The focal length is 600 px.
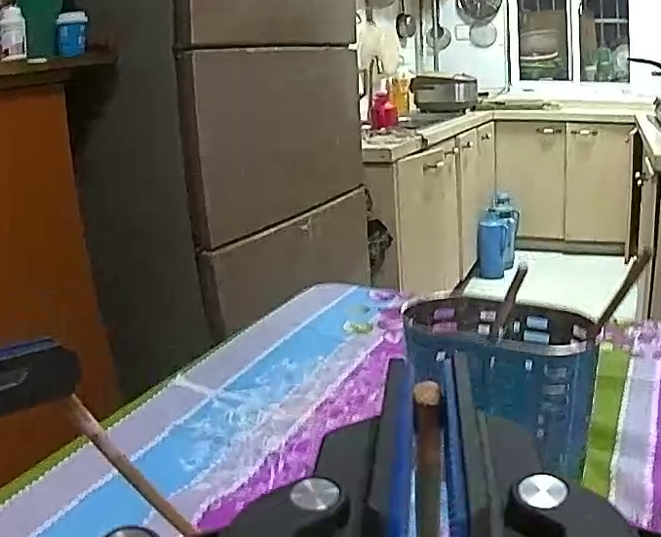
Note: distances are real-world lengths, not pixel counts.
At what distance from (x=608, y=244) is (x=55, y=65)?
2.925 meters

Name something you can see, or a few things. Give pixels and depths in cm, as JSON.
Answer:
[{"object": "tall fridge", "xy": [232, 28], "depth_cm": 102.2}]

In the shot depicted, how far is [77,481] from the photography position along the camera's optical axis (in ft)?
1.680

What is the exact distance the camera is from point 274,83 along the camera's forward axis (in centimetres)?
115.6

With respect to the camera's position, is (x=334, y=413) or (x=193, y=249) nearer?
(x=334, y=413)

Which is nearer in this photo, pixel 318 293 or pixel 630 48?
pixel 318 293

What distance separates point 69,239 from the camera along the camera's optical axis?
107.8cm

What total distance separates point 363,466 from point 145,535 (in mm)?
37

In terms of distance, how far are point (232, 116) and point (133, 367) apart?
0.606 meters

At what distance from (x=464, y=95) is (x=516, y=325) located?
2.811 meters

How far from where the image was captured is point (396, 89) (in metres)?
2.951

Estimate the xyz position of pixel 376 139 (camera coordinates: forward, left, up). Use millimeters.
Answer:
(2061, -158, 450)

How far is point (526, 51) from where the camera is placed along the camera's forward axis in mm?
3412

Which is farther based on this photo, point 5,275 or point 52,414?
point 52,414

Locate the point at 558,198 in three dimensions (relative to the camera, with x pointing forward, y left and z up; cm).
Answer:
(309.3, -124.0, 38.1)

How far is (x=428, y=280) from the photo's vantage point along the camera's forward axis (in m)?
2.308

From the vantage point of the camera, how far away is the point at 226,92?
1.044m

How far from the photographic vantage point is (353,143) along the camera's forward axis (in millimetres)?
1445
